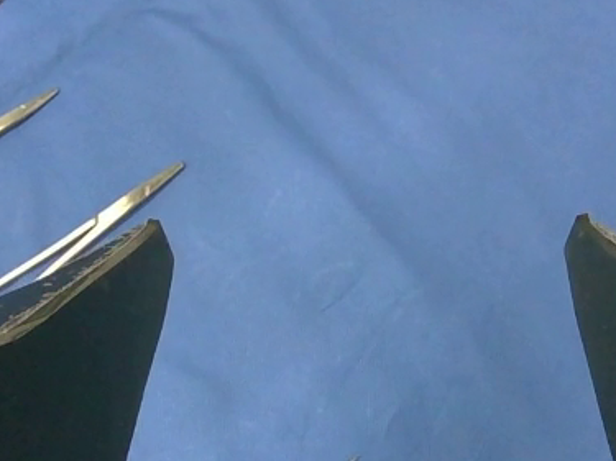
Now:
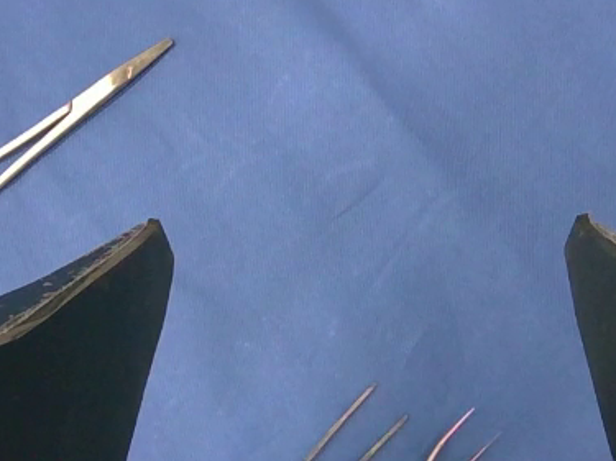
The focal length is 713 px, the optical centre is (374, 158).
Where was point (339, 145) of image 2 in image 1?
[324, 249]
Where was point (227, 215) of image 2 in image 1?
[230, 311]
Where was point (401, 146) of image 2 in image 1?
[376, 250]
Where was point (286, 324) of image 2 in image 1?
[281, 403]
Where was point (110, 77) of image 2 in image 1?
[131, 195]
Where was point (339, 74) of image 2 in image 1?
[323, 190]
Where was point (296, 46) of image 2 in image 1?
[287, 167]
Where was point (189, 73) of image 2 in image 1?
[198, 190]
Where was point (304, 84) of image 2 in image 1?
[294, 199]
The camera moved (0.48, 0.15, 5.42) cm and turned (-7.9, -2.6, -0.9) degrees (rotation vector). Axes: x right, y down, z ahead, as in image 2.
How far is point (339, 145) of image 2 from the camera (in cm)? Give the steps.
Match in image 1: (324, 249)
Lens distortion: small
With the camera's turn undone = (324, 249) rotated by (7.9, 2.6, 0.9) degrees = (356, 150)
Parallax in x = 356 - 339 = 17 px
Pixels from centre = 356 - 374 = -18 px
Depth = (focal length * move right - pixels from centre * move ahead) / parallax = (713 * 0.48 - (-18) * 5.42) / 17 = (342.24 - (-97.56)) / 17 = 439.8 / 17 = 25.9 cm
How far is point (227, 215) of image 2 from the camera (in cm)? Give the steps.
Match in image 1: (230, 311)
Lens distortion: small
With the camera's turn undone = (230, 311) rotated by (7.9, 2.6, 0.9) degrees = (264, 208)
Parallax in x = 264 - 227 = 37 px
Pixels from centre = 264 - 374 = -110 px
Depth = (focal length * move right - pixels from centre * move ahead) / parallax = (713 * 0.48 - (-110) * 5.42) / 37 = (342.24 - (-596.2)) / 37 = 938.44 / 37 = 25.4 cm
